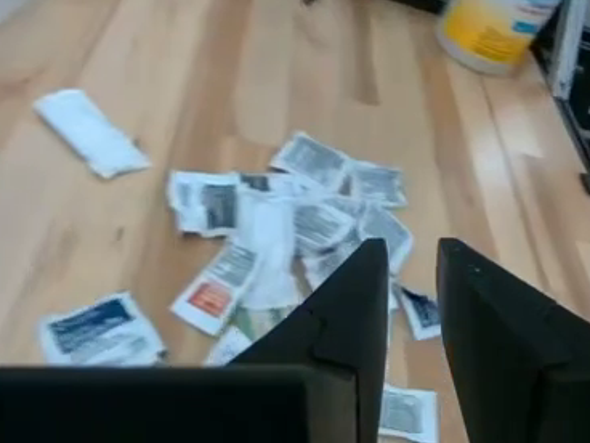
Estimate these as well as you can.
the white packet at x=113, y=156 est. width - 3.1 cm
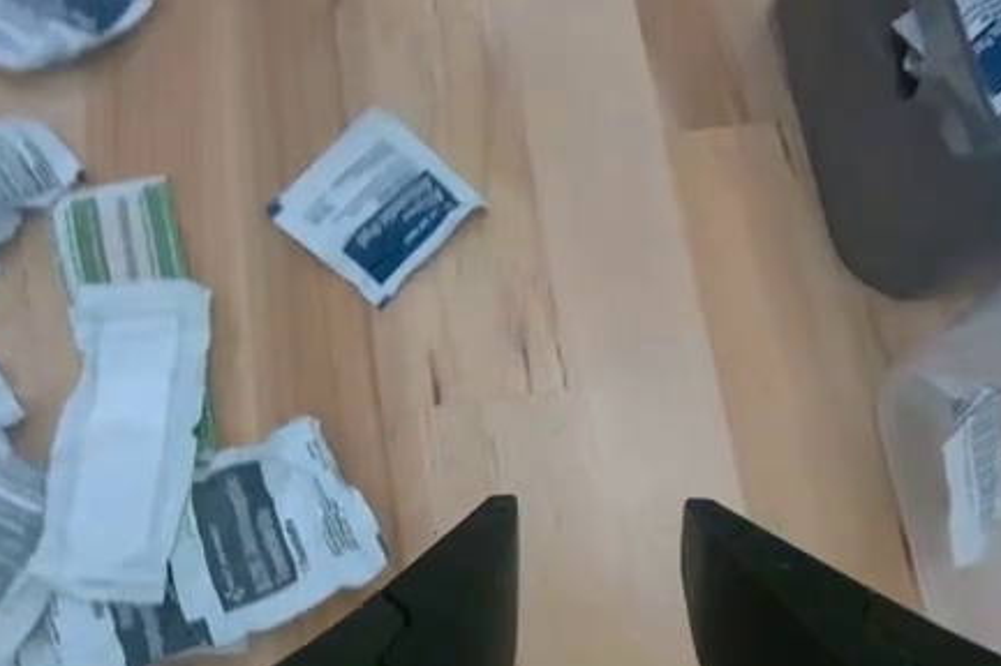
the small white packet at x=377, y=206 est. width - 4.8 cm
